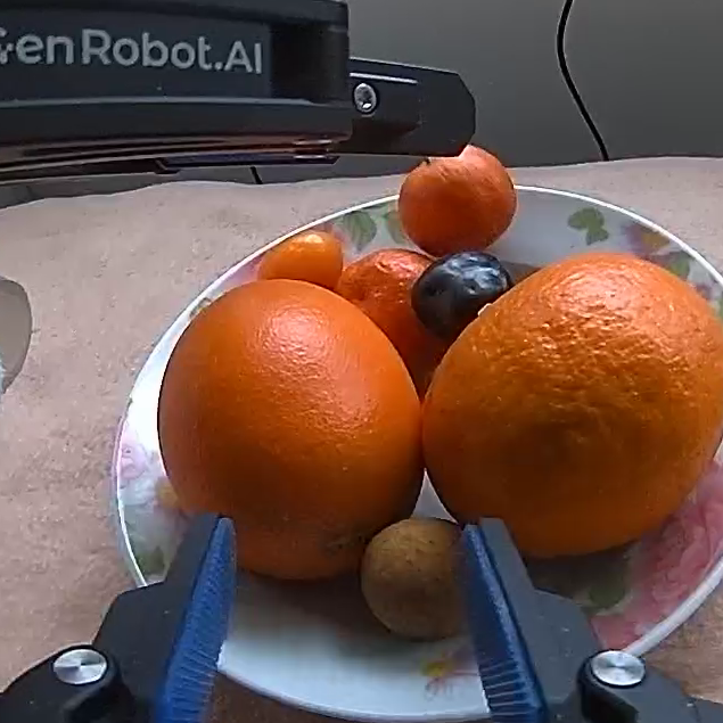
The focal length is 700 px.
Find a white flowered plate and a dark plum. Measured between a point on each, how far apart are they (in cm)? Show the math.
White flowered plate: pixel (307, 647), depth ≈ 14.6 cm
Dark plum: pixel (452, 293), depth ≈ 17.9 cm
Gap across the image ≈ 8.9 cm
Depth gap = 17.9 - 14.6 = 3.3 cm
Total distance = √(gap across the image² + depth gap²) = √(8.9² + 3.3²) = 9.5 cm
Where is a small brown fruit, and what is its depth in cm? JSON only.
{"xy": [415, 560], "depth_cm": 13.7}
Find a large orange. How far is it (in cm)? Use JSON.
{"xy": [578, 405], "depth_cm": 11.9}
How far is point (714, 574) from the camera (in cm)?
12.2
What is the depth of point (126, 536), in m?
0.170
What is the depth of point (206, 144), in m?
0.080
